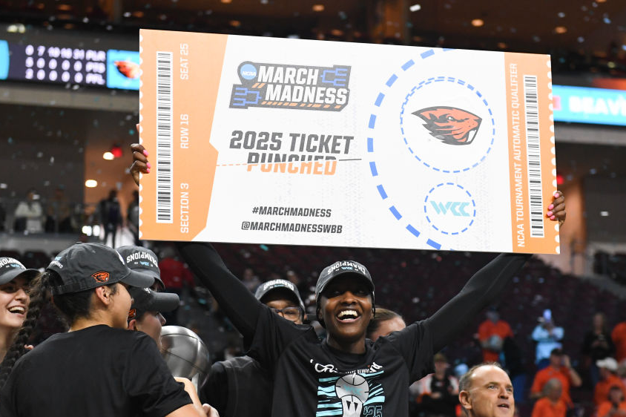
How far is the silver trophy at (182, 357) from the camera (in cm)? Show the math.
Opposite edges: (162, 326), (198, 390)
Physical size ≈ 27.4 cm
Size in the image = √((198 - 162)² + (390 - 326)²) = 73 px
Focal length ≈ 850 px
Depth = focal length · physical size / size in the image = 850 · 27.4 / 73 = 319.0 cm
